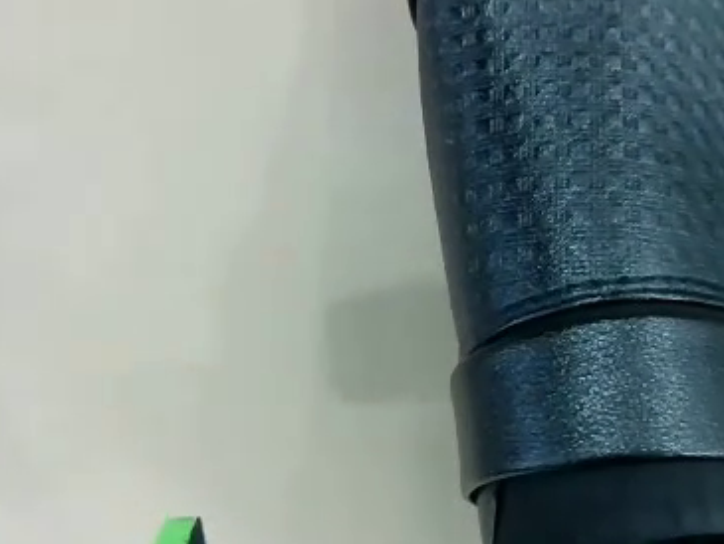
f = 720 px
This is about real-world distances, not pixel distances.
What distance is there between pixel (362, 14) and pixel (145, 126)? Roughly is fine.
0.07 m
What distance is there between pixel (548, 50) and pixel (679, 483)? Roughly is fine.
0.08 m
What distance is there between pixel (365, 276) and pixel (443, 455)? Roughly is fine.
0.06 m
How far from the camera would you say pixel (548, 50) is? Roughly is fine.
0.12 m
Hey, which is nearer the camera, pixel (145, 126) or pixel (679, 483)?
pixel (679, 483)
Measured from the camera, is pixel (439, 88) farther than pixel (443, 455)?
nope
